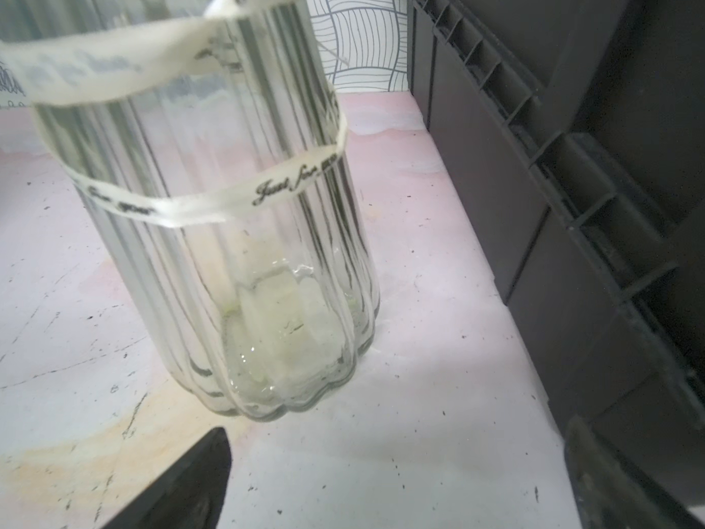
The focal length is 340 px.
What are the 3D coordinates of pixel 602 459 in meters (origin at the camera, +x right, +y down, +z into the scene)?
(0.058, 0.042, 0.075)

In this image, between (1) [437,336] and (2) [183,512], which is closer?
(2) [183,512]

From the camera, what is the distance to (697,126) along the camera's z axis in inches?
2.84

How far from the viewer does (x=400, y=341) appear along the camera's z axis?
0.629 ft

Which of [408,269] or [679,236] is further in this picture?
[408,269]

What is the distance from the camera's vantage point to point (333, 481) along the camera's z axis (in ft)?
0.510

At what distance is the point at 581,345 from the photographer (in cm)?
12.4

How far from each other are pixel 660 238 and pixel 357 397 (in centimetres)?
14.0

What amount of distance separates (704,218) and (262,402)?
0.517ft

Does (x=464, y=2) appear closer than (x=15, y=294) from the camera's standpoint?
Yes

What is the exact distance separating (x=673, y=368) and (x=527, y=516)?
0.332 feet

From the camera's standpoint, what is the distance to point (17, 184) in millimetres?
295

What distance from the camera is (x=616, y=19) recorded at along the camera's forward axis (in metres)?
0.086

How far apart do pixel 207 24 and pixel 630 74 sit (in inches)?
4.43

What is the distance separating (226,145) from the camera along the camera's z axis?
80 millimetres

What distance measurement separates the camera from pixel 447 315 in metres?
0.199

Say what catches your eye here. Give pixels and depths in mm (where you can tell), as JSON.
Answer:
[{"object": "ribbed clear glass vase", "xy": [237, 293]}, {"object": "cream fabric ribbon", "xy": [215, 206], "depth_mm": 87}, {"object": "black toolbox", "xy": [597, 160], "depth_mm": 99}]

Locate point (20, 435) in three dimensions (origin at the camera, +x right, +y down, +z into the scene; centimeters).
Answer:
(-14.9, 7.2, 17.9)
